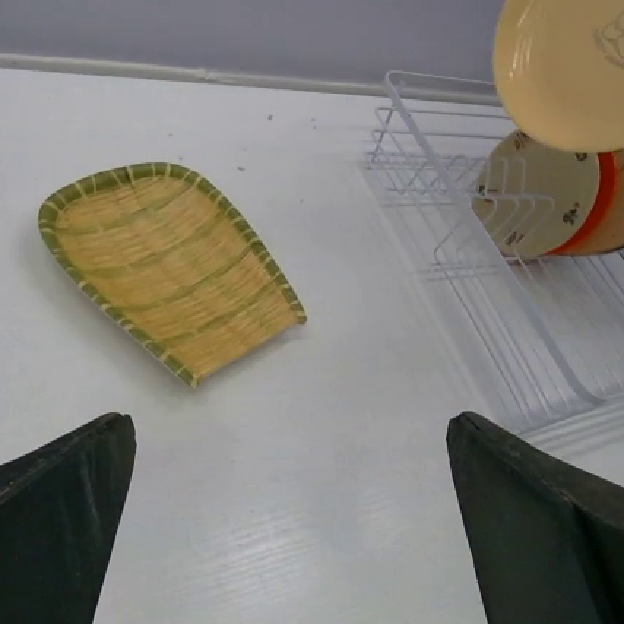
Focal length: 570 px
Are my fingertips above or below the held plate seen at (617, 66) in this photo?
below
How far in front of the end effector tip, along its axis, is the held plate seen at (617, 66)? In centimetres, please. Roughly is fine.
36 centimetres
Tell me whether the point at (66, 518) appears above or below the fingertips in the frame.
below
